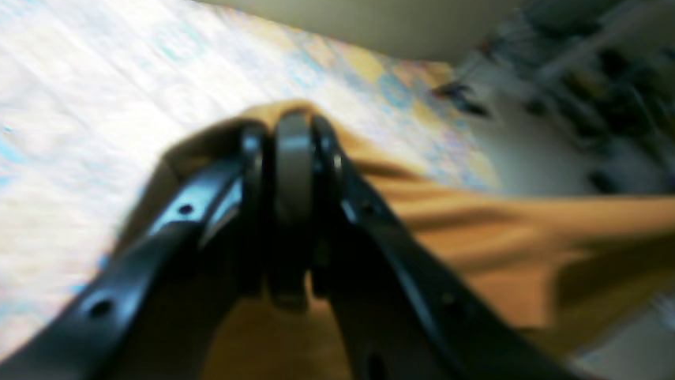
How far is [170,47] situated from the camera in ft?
2.066

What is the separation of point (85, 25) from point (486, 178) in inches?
31.67

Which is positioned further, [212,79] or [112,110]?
[212,79]

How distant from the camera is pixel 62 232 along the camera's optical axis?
40.7cm

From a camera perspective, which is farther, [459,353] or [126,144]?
[126,144]

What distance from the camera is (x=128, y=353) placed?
58mm

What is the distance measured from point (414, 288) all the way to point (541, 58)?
166.4 cm

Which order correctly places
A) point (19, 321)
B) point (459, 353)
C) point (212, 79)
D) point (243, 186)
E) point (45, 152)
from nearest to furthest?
point (459, 353) < point (243, 186) < point (19, 321) < point (45, 152) < point (212, 79)

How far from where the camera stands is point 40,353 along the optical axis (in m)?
0.052

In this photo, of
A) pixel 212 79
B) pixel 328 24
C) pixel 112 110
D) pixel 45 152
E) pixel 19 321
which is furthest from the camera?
pixel 328 24

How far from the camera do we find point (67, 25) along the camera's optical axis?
0.540 metres

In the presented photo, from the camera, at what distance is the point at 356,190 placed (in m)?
0.093

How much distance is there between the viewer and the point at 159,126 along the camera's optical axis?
21.35 inches

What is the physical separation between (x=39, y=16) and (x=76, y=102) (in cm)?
15.1

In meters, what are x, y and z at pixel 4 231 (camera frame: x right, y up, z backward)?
(-0.319, -0.040, -0.376)

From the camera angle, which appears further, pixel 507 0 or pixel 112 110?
pixel 507 0

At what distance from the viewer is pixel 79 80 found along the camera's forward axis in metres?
0.508

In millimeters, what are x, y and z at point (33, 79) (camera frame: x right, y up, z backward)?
(-366, 133, -471)

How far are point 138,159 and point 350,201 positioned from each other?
0.479 meters

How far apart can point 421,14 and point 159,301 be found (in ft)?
3.179

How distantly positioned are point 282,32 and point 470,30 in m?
0.464

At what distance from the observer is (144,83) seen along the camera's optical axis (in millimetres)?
563

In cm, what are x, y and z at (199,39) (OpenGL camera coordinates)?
(-22.9, 25.0, -67.6)
